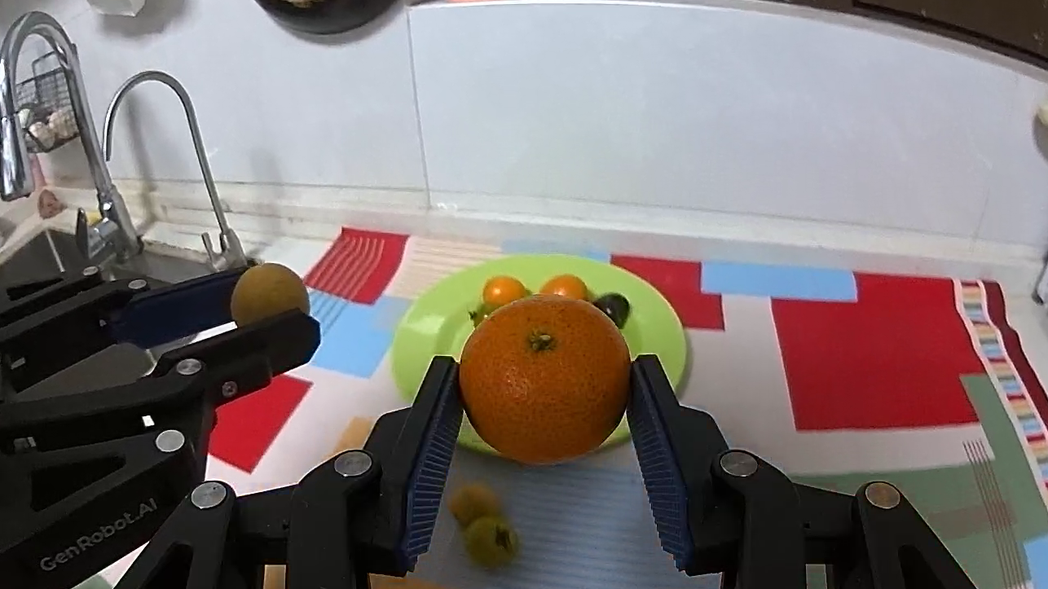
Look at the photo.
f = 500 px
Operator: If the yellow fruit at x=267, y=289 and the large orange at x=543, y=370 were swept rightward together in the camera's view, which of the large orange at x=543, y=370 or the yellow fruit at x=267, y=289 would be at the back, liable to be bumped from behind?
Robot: The yellow fruit.
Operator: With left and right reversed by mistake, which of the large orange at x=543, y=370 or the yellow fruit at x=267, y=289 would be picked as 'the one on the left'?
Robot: The large orange.
